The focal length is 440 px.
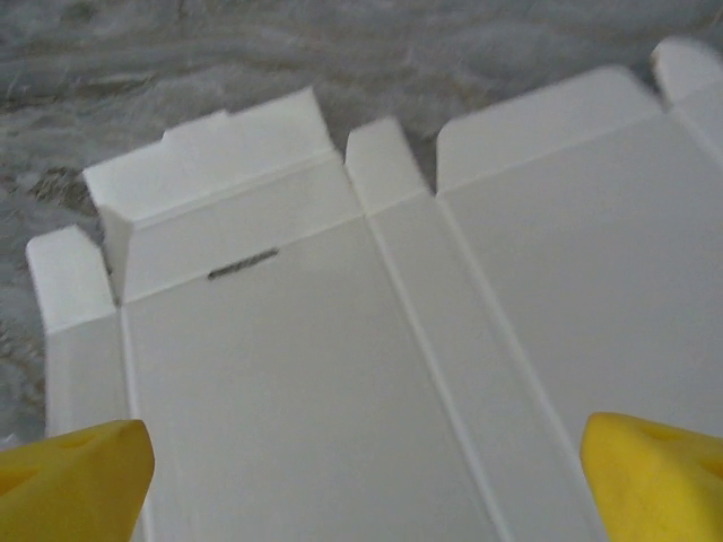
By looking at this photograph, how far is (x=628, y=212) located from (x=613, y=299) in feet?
0.164

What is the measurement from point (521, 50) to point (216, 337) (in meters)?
0.252

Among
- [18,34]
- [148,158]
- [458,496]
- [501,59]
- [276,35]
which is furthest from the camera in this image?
[18,34]

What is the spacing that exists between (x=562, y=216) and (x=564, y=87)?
90 millimetres

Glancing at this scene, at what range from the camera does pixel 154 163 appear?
250mm

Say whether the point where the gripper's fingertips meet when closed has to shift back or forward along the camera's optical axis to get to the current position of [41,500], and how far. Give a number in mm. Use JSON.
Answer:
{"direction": "back", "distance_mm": 29}

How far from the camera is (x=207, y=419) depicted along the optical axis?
0.206 metres

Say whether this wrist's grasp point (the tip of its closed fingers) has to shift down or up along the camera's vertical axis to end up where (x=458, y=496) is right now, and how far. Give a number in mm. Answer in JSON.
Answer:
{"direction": "down", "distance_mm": 58}

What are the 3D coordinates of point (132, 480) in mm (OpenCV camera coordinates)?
(-46, 42, 88)

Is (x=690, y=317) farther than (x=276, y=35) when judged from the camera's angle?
No

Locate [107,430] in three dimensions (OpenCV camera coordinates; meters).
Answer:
(-0.049, 0.031, 0.084)

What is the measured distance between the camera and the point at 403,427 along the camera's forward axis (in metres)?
0.195

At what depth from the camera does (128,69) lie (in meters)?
0.314

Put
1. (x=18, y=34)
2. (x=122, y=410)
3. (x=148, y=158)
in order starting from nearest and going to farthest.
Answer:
(x=122, y=410), (x=148, y=158), (x=18, y=34)

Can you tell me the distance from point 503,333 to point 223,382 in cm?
13.6

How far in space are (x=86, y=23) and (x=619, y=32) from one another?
386 millimetres

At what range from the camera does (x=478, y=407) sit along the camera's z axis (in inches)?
7.68

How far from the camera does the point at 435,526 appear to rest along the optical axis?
0.585ft

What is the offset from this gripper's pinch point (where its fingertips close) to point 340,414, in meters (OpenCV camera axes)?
(-0.011, 0.030, 0.107)

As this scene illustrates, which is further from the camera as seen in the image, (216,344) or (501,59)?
(501,59)

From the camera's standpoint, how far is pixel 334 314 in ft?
0.723

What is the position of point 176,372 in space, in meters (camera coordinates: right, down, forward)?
(-0.092, 0.050, 0.218)

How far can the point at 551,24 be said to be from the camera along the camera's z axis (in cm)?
28.4

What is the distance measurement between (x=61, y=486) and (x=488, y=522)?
0.528 ft

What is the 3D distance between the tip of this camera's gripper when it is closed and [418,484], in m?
0.109

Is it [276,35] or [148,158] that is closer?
[148,158]

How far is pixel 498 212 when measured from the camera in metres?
0.233
